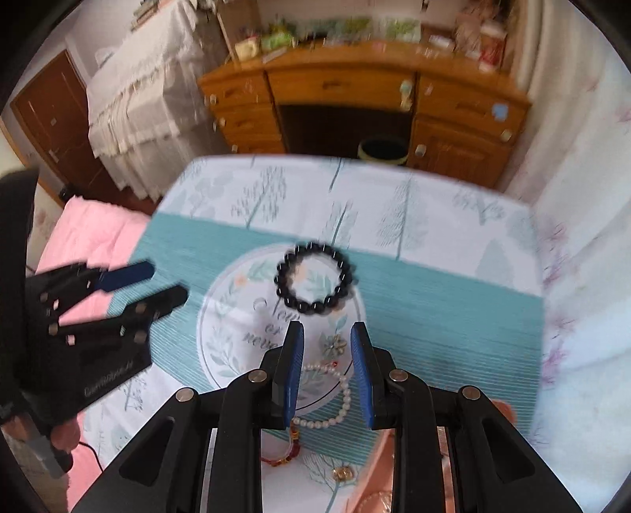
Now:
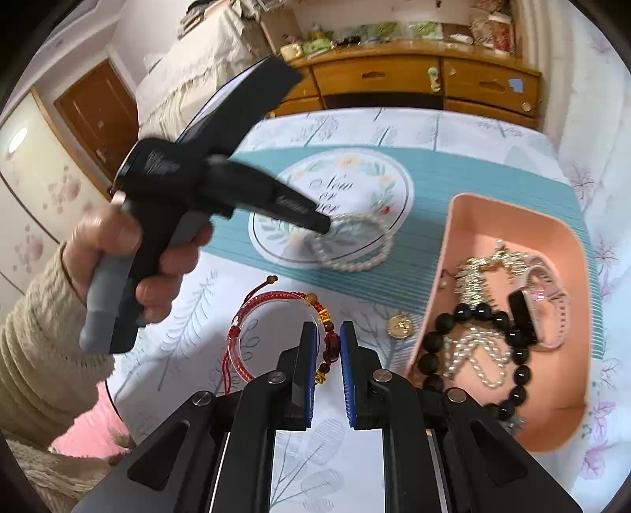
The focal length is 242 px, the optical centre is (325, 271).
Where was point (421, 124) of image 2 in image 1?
[387, 200]
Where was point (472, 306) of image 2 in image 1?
hidden
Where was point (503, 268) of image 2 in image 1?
hidden
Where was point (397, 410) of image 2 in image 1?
on the gripper
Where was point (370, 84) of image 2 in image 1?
[331, 96]
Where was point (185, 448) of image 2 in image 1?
on the gripper
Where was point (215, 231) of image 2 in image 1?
[166, 345]
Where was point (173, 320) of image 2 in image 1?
hidden
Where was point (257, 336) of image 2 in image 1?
hidden
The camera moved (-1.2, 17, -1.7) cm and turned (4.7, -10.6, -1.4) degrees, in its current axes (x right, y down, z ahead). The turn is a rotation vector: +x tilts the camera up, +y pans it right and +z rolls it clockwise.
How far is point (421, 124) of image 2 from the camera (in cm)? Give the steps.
In image 1: (387, 200)
Lens distortion: too large to triangulate
Depth by eye ≈ 31.4 cm
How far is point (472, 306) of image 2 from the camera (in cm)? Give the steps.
In image 1: hidden, so can't triangulate
Depth by eye ≈ 15.2 cm
